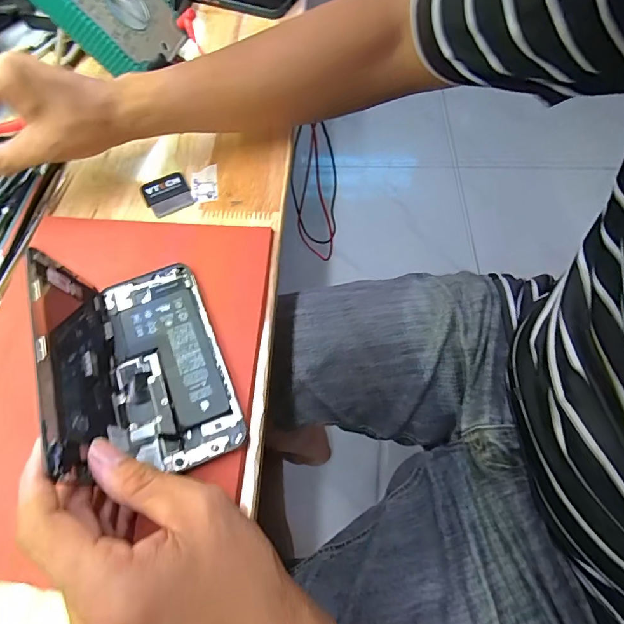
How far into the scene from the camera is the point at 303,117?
0.363 m

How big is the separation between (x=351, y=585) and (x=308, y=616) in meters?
0.234

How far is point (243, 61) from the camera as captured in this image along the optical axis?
31.4 centimetres

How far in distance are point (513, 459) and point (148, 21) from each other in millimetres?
526

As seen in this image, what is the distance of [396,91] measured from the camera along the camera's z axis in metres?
0.364

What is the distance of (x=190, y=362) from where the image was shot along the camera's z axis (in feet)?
0.882

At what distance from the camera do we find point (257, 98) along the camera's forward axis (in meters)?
0.331

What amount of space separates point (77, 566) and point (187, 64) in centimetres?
33.0

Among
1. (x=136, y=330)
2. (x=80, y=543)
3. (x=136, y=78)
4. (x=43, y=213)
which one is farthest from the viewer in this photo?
(x=43, y=213)

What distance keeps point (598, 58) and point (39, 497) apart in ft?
1.305

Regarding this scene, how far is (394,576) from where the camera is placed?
0.398m

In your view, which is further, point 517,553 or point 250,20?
point 250,20

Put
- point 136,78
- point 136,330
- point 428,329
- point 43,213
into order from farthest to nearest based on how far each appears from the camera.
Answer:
1. point 428,329
2. point 43,213
3. point 136,78
4. point 136,330

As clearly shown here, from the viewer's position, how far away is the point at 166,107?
30.7cm

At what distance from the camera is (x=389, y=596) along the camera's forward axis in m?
0.384

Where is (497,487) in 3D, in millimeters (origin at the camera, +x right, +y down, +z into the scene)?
(149, 142, 376)

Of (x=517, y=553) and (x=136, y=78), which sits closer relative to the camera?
(x=136, y=78)

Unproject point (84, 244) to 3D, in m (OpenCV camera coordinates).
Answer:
(-0.180, -0.054, 0.311)

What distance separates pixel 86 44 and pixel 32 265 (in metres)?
0.265

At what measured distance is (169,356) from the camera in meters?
0.272

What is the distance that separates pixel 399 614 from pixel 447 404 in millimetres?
184

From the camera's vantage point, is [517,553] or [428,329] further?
[428,329]

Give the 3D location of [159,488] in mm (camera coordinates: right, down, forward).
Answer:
(-70, 79, 189)
